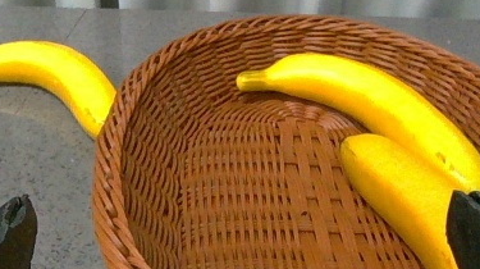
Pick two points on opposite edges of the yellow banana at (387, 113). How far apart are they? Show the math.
Actual size ≈ 16.1 cm
Opposite edges: (274, 64), (479, 153)
Size in the image = sqrt((479 - 274)^2 + (153 - 64)^2) = 223 px
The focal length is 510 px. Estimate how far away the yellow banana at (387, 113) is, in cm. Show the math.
Depth = focal length * actual size / size in the image = 510 * 16.1 / 223 = 36.8 cm
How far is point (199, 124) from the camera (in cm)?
38.9
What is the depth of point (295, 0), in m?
0.664
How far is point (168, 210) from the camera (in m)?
0.304
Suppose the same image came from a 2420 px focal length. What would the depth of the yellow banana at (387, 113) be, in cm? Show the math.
Depth = focal length * actual size / size in the image = 2420 * 16.1 / 223 = 174.7 cm
